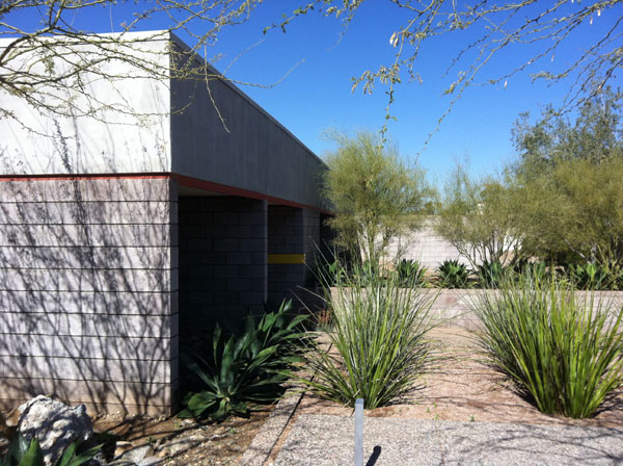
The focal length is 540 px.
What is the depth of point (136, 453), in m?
5.078
